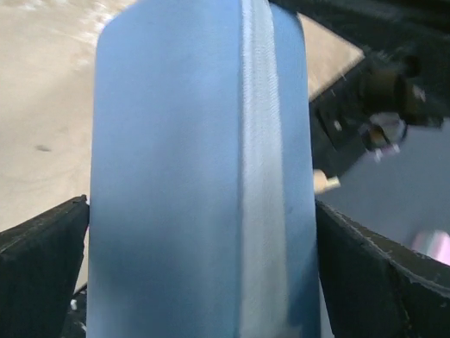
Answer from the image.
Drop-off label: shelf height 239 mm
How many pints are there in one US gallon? There are eight pints in one US gallon.
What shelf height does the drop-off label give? 239 mm
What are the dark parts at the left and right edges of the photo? They are the fingers of the gripper.
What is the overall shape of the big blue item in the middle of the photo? A rounded rectangle
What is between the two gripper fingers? A blue object with rounded corners
